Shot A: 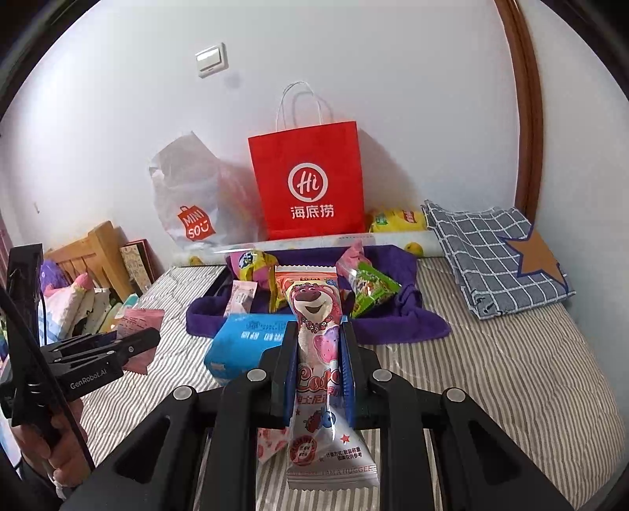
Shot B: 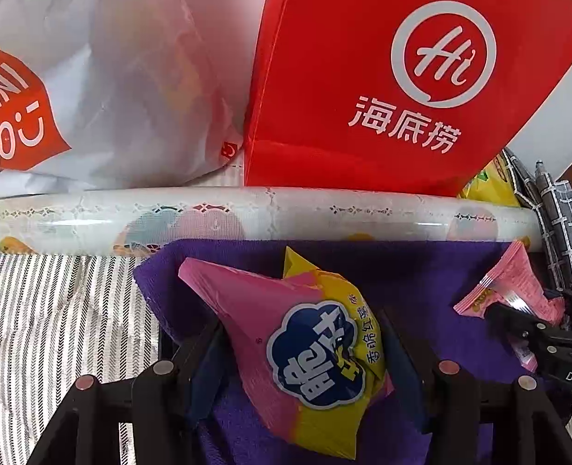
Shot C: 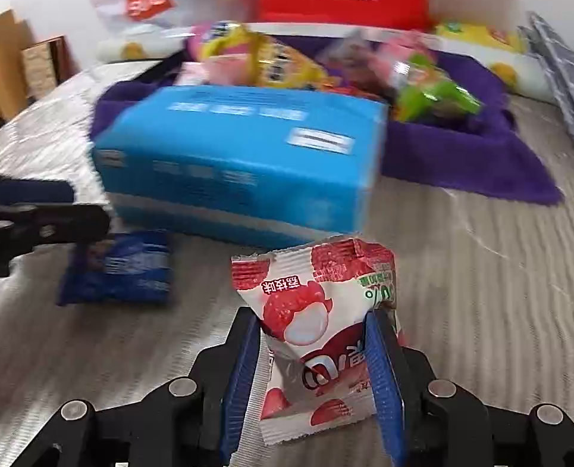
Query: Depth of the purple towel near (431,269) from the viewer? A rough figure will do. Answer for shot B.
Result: 0.21 metres.
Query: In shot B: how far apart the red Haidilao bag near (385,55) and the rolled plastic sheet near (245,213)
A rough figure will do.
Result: 0.13 metres.
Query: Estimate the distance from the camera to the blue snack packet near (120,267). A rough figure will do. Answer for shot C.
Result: 0.17 metres.
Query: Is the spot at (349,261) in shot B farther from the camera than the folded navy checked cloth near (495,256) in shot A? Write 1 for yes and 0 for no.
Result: 0
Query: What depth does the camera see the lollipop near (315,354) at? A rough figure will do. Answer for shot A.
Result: 0.11 metres.
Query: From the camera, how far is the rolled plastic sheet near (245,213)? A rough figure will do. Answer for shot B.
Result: 0.17 metres.
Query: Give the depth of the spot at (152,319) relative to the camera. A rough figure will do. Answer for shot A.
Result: 0.19 metres.
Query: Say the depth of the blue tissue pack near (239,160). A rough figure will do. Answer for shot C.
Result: 0.16 metres.
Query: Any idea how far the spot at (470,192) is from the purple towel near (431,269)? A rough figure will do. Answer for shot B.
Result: 0.12 metres.
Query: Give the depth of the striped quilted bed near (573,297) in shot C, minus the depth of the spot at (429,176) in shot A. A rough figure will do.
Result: -0.37 metres.
